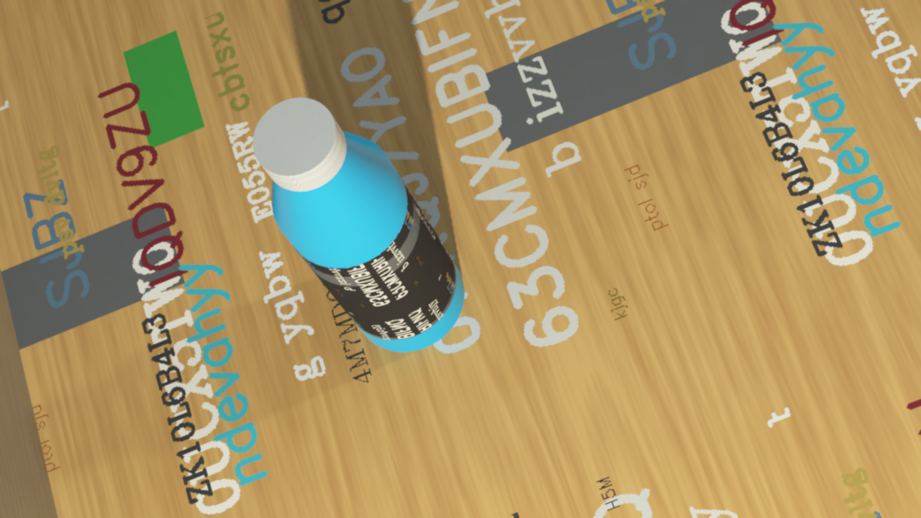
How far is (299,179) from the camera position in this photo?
0.67 m

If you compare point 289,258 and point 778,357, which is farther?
point 289,258

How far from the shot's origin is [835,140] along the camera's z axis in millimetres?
788

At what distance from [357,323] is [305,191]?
0.12 metres

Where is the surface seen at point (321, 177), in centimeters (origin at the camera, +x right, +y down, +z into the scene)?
(-4.8, -2.8, 66.9)

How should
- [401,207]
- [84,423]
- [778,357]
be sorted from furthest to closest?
[84,423] → [778,357] → [401,207]

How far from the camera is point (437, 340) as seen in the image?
794 mm

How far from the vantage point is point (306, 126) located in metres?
0.67

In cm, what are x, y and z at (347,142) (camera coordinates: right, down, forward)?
(-4.0, -4.1, 68.6)

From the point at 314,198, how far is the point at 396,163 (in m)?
0.15

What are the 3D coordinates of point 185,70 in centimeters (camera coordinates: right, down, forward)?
(-12.4, -8.5, 87.6)

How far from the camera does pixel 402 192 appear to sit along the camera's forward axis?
2.339 feet

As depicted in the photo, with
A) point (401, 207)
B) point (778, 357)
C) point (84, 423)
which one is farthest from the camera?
point (84, 423)

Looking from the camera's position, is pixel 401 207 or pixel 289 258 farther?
pixel 289 258

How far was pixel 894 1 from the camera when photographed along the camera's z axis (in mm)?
806

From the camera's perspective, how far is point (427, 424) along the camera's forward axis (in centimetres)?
78.2

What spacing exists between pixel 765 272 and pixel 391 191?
0.17 metres

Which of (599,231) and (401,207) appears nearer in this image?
(401,207)

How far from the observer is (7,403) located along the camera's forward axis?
800 mm

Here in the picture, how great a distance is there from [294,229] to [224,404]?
0.444 feet

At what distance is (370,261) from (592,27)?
0.595 ft

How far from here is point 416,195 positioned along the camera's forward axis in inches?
32.43
